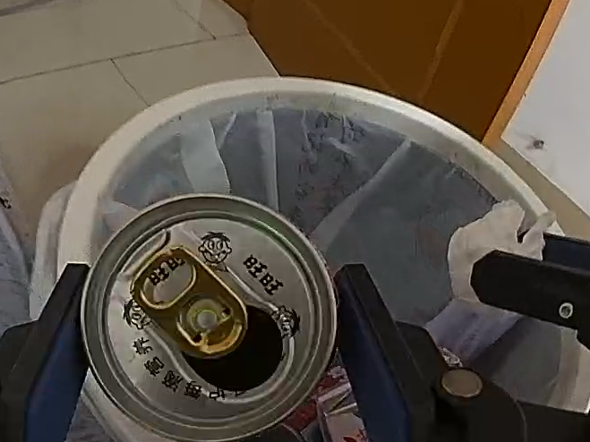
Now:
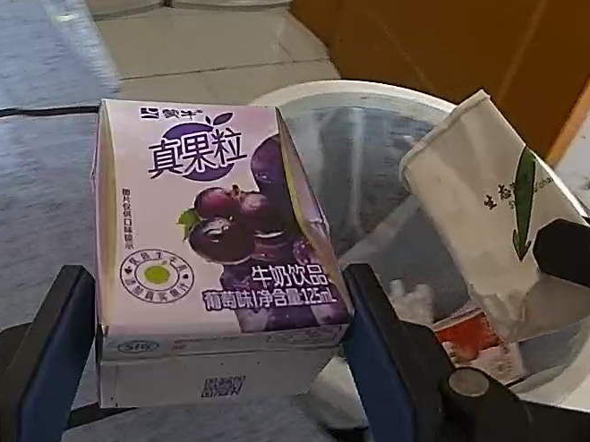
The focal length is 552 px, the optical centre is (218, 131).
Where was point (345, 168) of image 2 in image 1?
[258, 177]
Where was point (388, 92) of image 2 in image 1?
[300, 87]
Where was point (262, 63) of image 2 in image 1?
[179, 44]
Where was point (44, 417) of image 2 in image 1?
on the gripper
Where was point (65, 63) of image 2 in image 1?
out of view
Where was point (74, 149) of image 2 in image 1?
out of view
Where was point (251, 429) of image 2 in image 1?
out of view
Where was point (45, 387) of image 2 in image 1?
on the gripper
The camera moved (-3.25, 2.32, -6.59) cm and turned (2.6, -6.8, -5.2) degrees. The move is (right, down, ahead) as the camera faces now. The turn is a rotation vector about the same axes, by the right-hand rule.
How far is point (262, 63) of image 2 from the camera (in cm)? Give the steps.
Same point in image 1: (179, 44)
Lens distortion: small
Without the rotation = (179, 44) rotated by (-2.6, 6.8, 5.2) degrees = (251, 69)
Parallax in x = 251 - 262 = -11 px
Pixels from centre = 251 - 218 = 33 px
Depth = (focal length · move right - pixels from centre · move ahead) / parallax = (552 · (-3.25) - 33 · (-6.59)) / (-11) = (-1794 - (-217.47)) / (-11) = -1576.53 / (-11) = 143.3 cm
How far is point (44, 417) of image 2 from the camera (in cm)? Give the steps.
Same point in image 1: it moves with the camera, so can't triangulate
Estimated depth ≈ 7.7 cm
